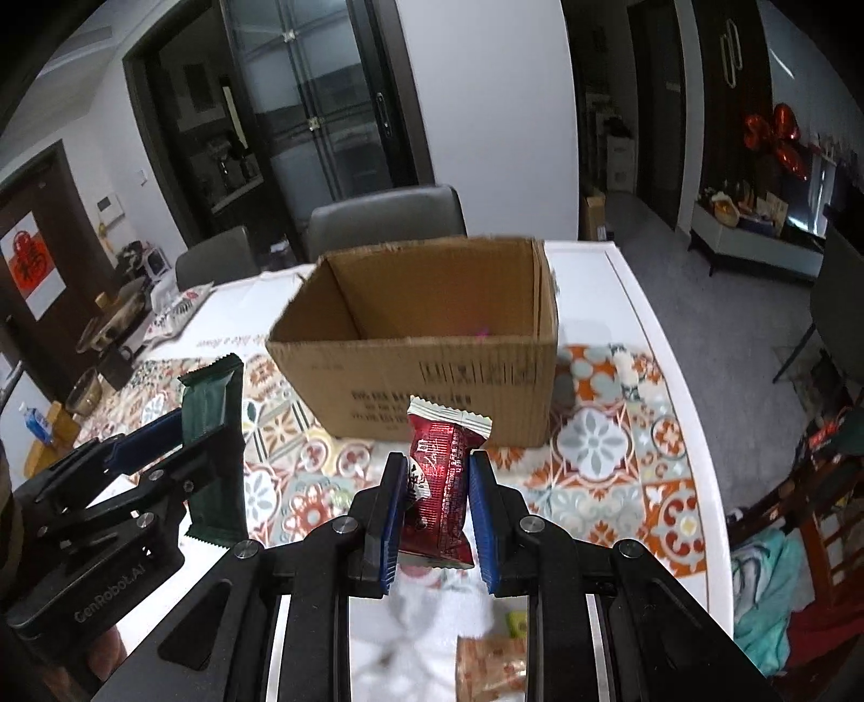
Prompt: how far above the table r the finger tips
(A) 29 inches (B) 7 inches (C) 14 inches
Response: (B) 7 inches

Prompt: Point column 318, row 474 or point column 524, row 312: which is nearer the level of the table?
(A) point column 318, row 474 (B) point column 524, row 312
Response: (A) point column 318, row 474

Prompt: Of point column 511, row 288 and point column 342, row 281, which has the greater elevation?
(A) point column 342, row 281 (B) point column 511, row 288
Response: (A) point column 342, row 281

